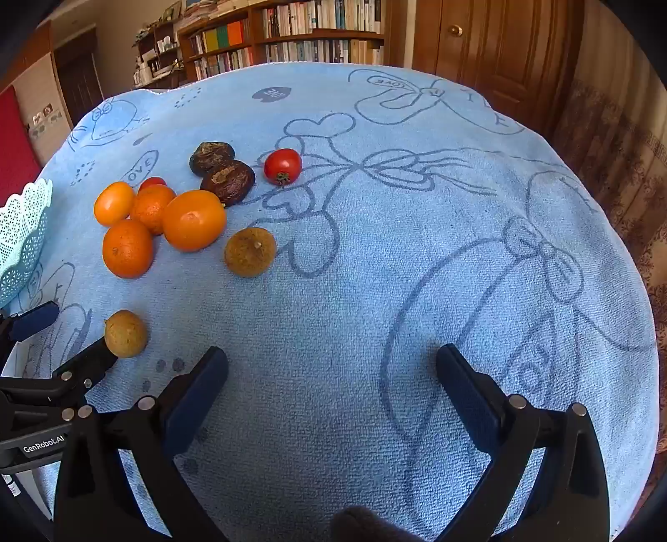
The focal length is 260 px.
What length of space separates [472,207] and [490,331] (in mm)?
96

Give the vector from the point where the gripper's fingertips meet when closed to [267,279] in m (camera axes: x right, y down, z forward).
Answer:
(-0.035, -0.034, 0.004)

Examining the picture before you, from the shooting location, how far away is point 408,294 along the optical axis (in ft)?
0.412

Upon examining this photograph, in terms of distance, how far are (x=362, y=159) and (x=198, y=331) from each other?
174mm

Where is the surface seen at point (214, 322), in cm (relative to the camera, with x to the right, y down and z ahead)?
(-5.9, 2.4, 11.9)

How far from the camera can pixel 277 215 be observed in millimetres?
160

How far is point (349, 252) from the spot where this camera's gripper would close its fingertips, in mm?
51

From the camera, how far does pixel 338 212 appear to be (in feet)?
0.521

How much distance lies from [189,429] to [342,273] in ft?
0.331

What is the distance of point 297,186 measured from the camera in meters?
0.176

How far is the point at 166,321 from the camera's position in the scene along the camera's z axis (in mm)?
118

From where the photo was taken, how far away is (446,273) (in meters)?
0.131

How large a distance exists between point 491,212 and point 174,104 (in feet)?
1.801

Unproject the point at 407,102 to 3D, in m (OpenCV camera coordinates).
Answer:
(0.101, -0.229, 0.275)

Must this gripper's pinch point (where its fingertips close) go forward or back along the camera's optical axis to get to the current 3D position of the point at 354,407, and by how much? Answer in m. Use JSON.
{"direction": "back", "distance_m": 0.034}

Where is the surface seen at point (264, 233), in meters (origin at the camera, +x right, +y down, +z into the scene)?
(-0.034, -0.021, 0.127)

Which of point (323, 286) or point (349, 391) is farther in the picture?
point (323, 286)

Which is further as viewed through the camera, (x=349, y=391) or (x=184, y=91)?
(x=184, y=91)

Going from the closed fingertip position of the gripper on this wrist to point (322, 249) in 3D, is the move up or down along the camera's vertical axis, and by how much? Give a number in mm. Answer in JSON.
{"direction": "up", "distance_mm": 51}

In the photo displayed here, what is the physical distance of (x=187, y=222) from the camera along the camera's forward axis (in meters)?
0.128

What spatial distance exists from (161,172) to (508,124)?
1.428 feet

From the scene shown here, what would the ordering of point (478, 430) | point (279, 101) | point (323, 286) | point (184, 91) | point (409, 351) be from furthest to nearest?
1. point (184, 91)
2. point (279, 101)
3. point (323, 286)
4. point (409, 351)
5. point (478, 430)

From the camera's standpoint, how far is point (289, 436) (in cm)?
8.9

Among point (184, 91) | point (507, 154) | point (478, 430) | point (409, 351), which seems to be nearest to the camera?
point (478, 430)

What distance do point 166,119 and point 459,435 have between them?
526mm

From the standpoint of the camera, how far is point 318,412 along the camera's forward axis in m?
0.095

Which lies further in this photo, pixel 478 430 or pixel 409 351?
pixel 409 351
